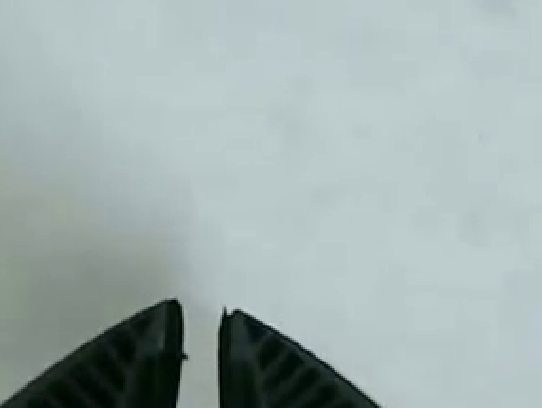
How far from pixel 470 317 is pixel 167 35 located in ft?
0.230

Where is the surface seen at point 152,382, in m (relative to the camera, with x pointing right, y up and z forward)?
(-0.017, -0.025, 0.119)

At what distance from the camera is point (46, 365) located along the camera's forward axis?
14.5 cm

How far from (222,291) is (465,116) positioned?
0.049 metres

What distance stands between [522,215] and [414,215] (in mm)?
18

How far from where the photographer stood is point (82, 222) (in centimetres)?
13.8

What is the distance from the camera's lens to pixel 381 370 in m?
0.150

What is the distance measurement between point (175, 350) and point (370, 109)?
0.049m

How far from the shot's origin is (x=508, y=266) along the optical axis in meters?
0.146

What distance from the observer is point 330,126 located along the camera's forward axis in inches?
5.39

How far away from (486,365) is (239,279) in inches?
1.84

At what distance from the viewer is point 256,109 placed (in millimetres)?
135

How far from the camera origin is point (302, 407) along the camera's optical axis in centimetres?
10.9

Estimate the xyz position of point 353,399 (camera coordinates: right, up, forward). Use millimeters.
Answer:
(11, -25, 109)

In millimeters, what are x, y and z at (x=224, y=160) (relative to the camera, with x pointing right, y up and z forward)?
(-7, 7, 137)

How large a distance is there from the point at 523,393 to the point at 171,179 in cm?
7.4

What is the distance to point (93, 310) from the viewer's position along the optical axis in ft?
0.468

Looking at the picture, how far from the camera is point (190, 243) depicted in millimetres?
141
